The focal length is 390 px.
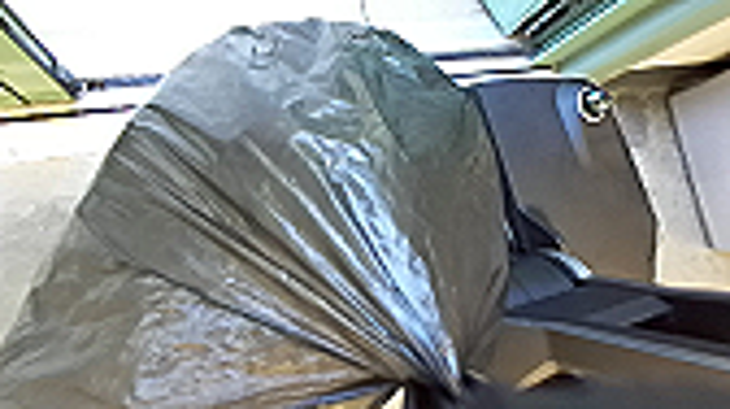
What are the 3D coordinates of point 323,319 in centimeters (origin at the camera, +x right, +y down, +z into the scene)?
(-1.4, 3.9, 13.4)

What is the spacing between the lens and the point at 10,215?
2.104 ft

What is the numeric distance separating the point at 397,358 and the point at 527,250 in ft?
1.43

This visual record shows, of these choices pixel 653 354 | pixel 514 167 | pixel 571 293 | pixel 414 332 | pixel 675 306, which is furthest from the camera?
pixel 514 167

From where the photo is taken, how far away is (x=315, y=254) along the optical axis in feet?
0.46

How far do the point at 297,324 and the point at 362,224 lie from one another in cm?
4.3

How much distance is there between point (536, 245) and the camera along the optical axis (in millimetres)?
525

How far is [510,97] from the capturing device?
574 mm

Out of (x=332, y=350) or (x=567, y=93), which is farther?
(x=567, y=93)

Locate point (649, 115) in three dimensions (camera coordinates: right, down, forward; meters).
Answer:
(0.824, -0.259, 1.140)

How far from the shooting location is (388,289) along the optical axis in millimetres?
135

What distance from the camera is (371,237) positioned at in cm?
14.8

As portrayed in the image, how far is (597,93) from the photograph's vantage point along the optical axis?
1.966ft

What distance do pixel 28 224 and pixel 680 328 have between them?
86.4cm

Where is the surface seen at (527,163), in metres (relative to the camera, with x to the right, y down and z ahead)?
(0.228, -0.058, 0.552)

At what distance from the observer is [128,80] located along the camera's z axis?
724 millimetres

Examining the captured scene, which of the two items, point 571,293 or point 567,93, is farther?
point 567,93

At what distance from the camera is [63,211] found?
2.186 ft

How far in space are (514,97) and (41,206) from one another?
77.9 centimetres

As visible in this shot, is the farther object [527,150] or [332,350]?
[527,150]

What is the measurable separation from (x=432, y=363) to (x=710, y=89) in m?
1.36

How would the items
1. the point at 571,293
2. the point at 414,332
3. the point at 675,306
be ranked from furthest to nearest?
the point at 571,293
the point at 675,306
the point at 414,332

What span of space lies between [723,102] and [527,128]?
873 mm
